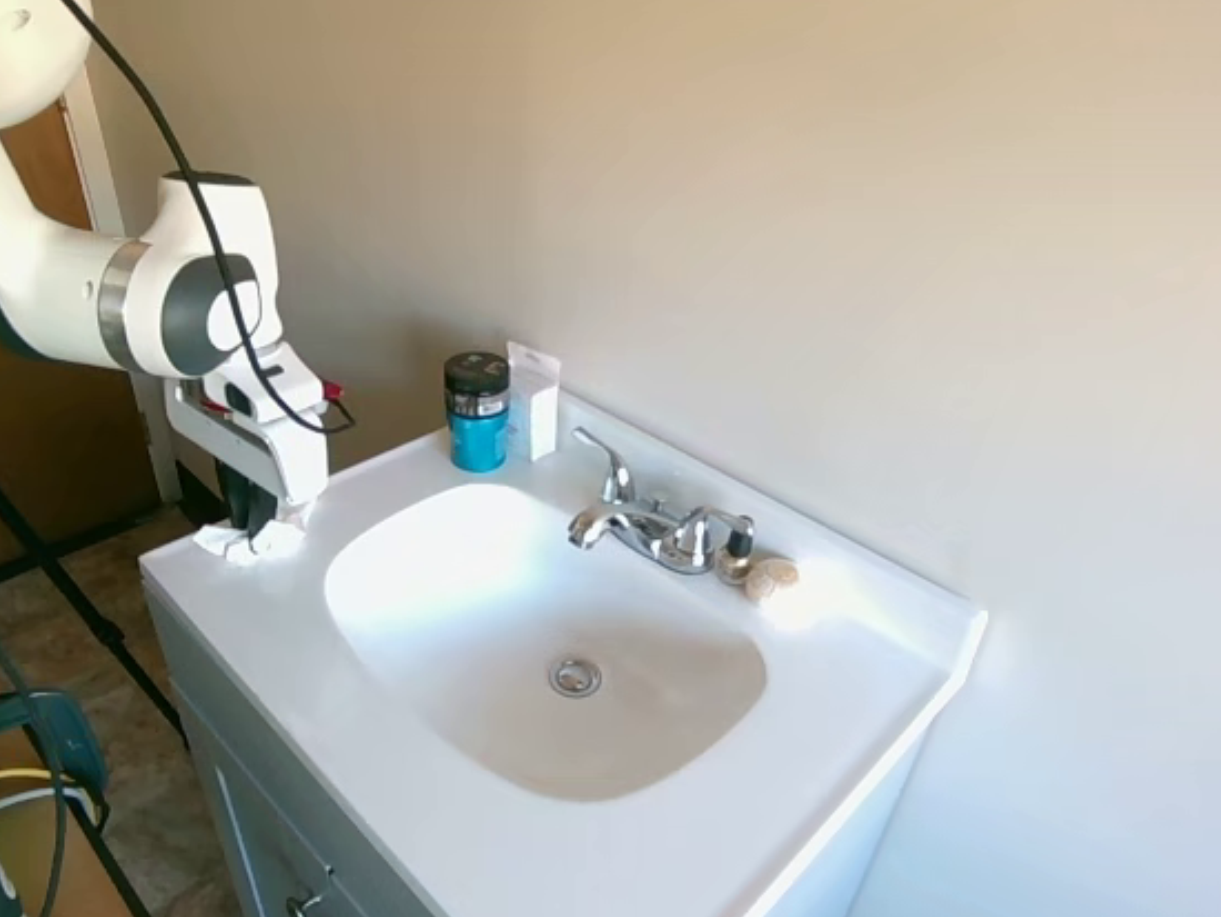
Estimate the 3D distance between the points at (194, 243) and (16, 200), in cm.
11.1
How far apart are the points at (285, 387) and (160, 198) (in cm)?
16.3
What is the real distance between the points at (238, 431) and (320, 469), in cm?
8.3
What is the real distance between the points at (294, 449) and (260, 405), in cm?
4.6
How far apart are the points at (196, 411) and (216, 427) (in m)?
0.032
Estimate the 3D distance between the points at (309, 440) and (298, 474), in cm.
2.9
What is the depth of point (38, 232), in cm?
60.6
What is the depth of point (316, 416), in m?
0.729
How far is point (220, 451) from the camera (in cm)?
78.5
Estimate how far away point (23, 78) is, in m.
0.428
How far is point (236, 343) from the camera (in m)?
0.642
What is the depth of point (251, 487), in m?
0.786
